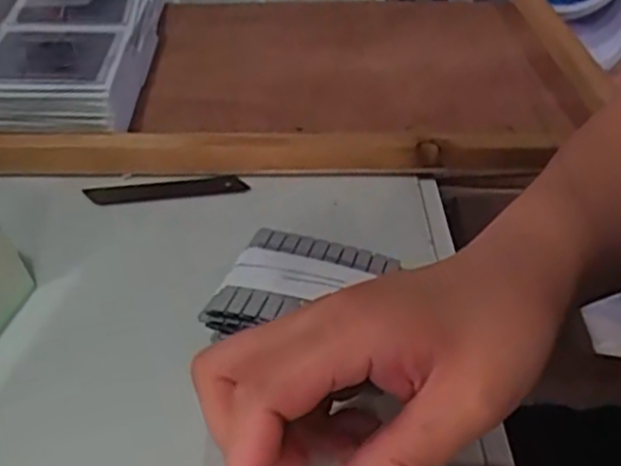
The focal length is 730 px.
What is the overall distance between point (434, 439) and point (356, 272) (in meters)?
0.155

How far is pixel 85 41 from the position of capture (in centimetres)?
51.8

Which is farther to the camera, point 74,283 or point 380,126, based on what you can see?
point 380,126

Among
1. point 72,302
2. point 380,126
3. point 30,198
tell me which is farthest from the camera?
point 380,126

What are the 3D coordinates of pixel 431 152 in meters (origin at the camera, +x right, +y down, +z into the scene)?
(0.080, -0.053, 0.481)

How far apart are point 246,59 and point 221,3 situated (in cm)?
14.3

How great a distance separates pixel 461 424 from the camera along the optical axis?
233mm

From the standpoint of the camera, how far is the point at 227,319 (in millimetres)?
344

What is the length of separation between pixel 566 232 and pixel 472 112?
0.894ft

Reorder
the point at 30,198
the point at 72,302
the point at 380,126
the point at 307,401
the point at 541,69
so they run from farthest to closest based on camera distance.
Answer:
the point at 541,69
the point at 380,126
the point at 30,198
the point at 72,302
the point at 307,401

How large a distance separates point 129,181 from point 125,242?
5.7 cm

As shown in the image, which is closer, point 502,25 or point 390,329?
point 390,329

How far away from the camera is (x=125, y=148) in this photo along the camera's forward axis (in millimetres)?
469

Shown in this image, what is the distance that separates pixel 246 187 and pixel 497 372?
268 millimetres

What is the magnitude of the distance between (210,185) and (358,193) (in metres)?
0.096

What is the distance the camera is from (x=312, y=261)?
382 millimetres

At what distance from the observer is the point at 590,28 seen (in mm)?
912

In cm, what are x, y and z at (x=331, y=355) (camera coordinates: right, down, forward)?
(0.7, 3.8, 23.0)

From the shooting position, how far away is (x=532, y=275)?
0.846ft

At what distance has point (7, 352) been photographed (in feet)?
1.167

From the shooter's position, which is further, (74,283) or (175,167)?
(175,167)

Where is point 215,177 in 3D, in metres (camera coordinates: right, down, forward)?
(-0.063, -0.036, 0.478)

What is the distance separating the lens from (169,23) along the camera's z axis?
0.656m
